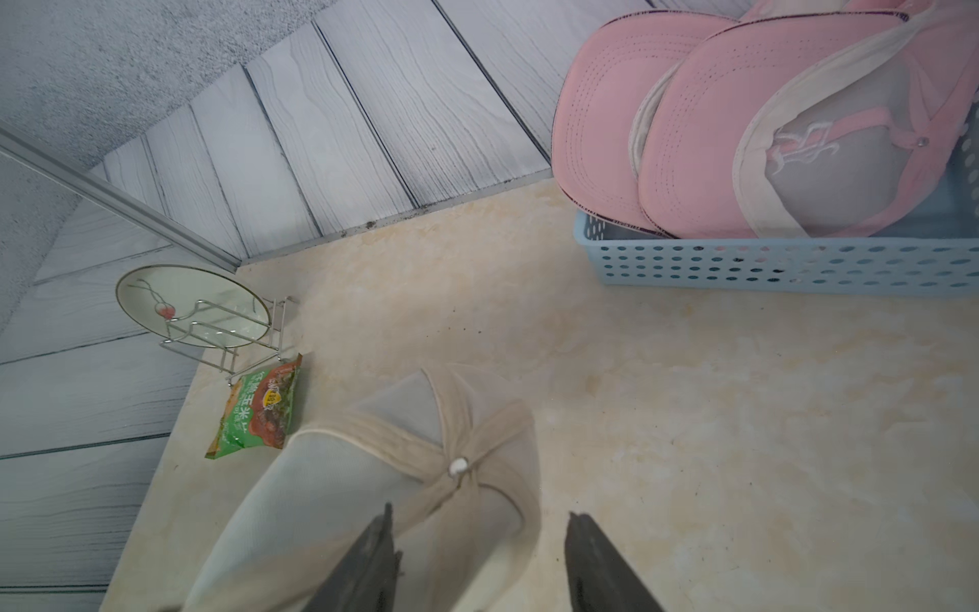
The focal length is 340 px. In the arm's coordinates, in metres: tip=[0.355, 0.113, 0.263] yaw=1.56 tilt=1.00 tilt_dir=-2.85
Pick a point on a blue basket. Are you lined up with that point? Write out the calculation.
Blue basket: at (885, 264)
Spot straight below the gripper: (602, 516)
Error right in the image ≈ 0.214 m
Error up in the image ≈ 0.148 m
Image right, in the arm's axes = (cos(yaw), sin(yaw)) = (cos(1.56), sin(1.56)) = (0.011, 1.000)
Image up, in the arm's axes = (-sin(yaw), cos(yaw)) = (-1.000, 0.011)
Move = error right × image right + error up × image up = 0.214 × (0.011, 1.000) + 0.148 × (-1.000, 0.011) = (-0.146, 0.216) m
Target = tip + move = (0.355, 0.113) + (-0.146, 0.216) = (0.209, 0.329) m
Length of the move = √((-0.146)² + 0.216²) = 0.261 m
Lined up (within 0.02 m)? 0.261 ≥ 0.02, so no
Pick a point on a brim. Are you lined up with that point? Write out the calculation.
Brim: at (627, 56)
Spot straight below the gripper: (602, 516)
Error right in the image ≈ 0.085 m
Error up in the image ≈ 0.339 m
Image right, in the arm's axes = (cos(yaw), sin(yaw)) = (cos(1.56), sin(1.56)) = (0.011, 1.000)
Image up, in the arm's axes = (-sin(yaw), cos(yaw)) = (-1.000, 0.011)
Move = error right × image right + error up × image up = 0.085 × (0.011, 1.000) + 0.339 × (-1.000, 0.011) = (-0.338, 0.089) m
Target = tip + move = (0.355, 0.113) + (-0.338, 0.089) = (0.017, 0.202) m
Length of the move = √((-0.338)² + 0.089²) = 0.350 m
Lined up (within 0.02 m)? 0.350 ≥ 0.02, so no
